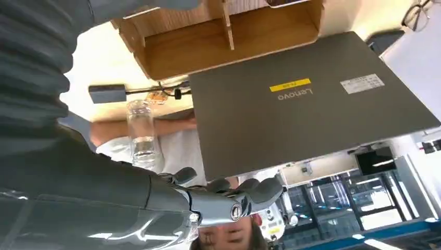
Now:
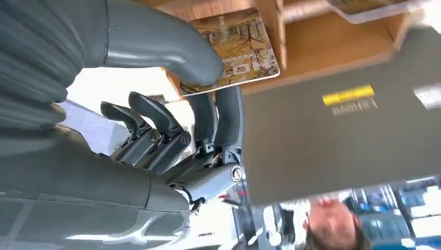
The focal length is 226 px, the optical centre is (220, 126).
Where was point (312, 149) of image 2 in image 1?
[260, 129]
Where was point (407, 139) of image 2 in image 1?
[335, 118]
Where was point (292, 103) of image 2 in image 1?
[244, 92]
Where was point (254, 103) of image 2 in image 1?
[211, 92]
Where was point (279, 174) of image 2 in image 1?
[232, 151]
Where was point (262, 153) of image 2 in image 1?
[218, 134]
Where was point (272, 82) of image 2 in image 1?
[220, 60]
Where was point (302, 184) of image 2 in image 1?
[251, 157]
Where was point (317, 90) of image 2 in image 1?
[266, 81]
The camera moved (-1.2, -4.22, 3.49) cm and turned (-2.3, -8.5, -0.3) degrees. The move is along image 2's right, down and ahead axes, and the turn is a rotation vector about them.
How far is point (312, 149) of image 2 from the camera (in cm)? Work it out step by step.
Match in image 1: (260, 129)
Lens distortion: small
Without the rotation = (260, 129) rotated by (2.3, 8.5, 0.3) degrees = (296, 120)
Parallax in y = 120 − 149 = -29 px
Pixels from centre = 120 − 126 = -6 px
Depth = (focal length × move down − pixels from centre × move ahead) / parallax = (226 × (-4.22) − (-6) × 3.49) / (-29) = (-953.72 − (-20.94)) / (-29) = -932.78 / (-29) = 32.2 cm
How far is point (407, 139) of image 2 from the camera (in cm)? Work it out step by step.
Match in image 1: (335, 118)
Lens distortion: small
Without the rotation = (335, 118) rotated by (2.3, 8.5, 0.3) degrees = (381, 108)
Parallax in y = 108 − 139 = -31 px
Pixels from centre = 108 − 126 = -18 px
Depth = (focal length × move down − pixels from centre × move ahead) / parallax = (226 × (-4.22) − (-18) × 3.49) / (-31) = (-953.72 − (-62.82)) / (-31) = -890.9 / (-31) = 28.7 cm
